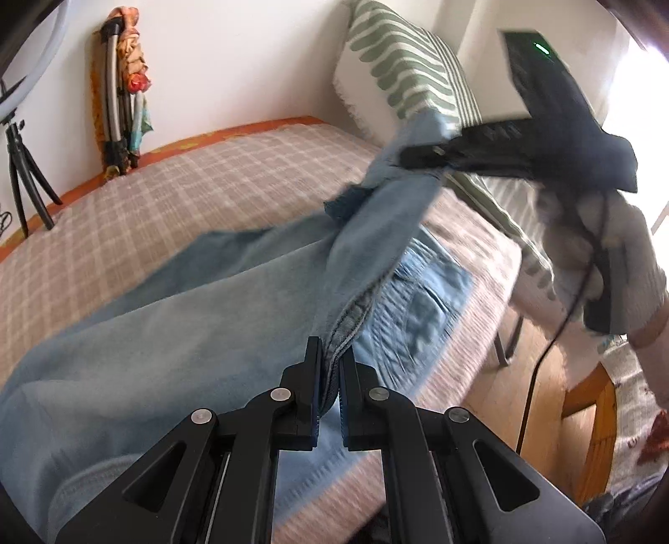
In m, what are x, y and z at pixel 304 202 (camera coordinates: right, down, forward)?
(-0.035, -0.106, 0.353)

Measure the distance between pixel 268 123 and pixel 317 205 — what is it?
378mm

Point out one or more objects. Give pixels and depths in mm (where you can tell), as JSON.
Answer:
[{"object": "green-and-white striped pillow", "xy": [409, 71], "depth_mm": 443}, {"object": "chair", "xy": [593, 402]}, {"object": "checked bed", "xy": [175, 184], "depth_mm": 329}]

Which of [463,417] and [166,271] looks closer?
[463,417]

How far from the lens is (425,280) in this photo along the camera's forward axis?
11.29 inches

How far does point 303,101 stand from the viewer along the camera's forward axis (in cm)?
59.9

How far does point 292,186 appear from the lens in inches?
14.66

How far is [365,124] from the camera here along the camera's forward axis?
1.853ft

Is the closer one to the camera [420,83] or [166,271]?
[166,271]

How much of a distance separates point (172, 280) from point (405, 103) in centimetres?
60.7

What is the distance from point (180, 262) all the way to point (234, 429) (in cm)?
21.4

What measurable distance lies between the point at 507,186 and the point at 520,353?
2.027 feet

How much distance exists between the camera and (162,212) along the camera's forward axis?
0.943 ft

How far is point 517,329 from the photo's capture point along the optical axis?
0.77 meters

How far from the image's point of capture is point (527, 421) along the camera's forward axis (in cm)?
58.4

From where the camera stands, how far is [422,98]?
466 mm

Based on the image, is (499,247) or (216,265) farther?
(499,247)

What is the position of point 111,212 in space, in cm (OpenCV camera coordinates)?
(-31.9, -9.5, 26.9)
